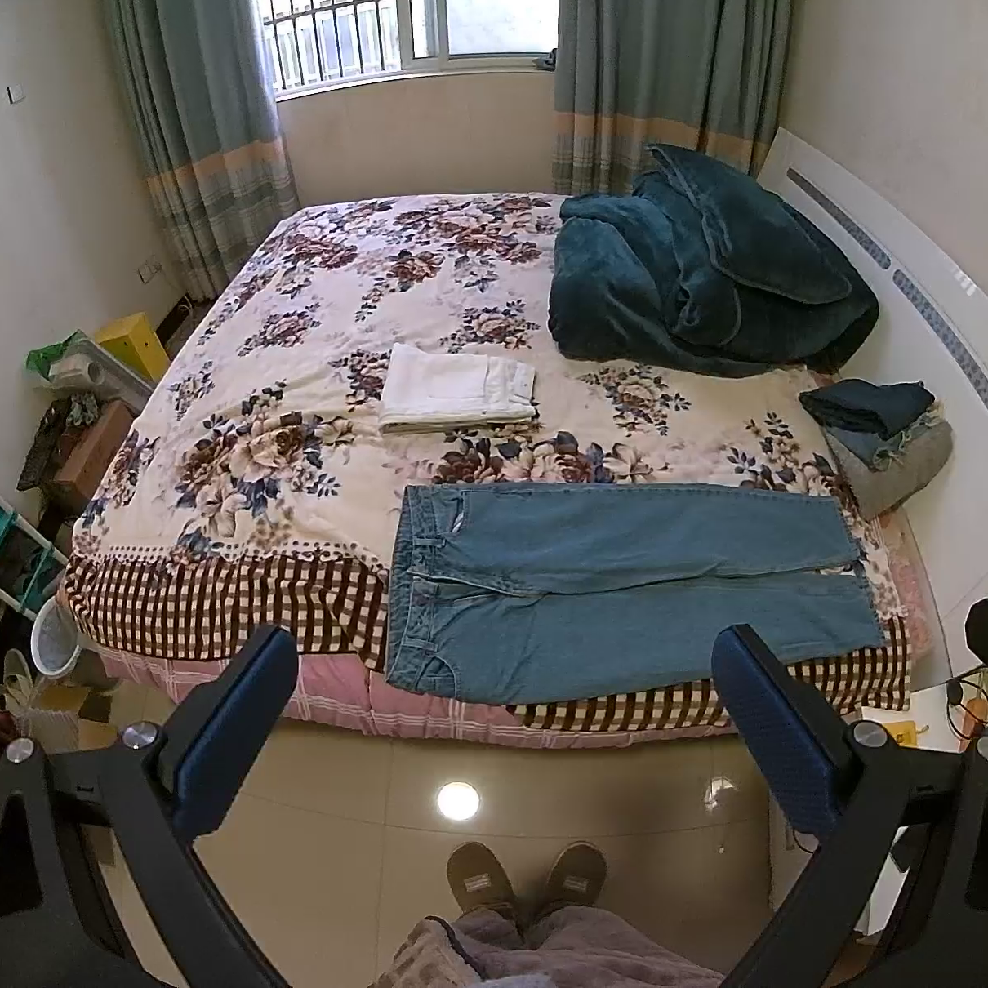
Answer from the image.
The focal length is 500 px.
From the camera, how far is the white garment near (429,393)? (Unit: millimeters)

around 1011 millimeters

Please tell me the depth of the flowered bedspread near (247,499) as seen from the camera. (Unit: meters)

around 0.886 meters

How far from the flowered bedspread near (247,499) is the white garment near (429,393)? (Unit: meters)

around 0.430 meters

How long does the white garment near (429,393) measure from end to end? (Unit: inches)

around 12.4 inches

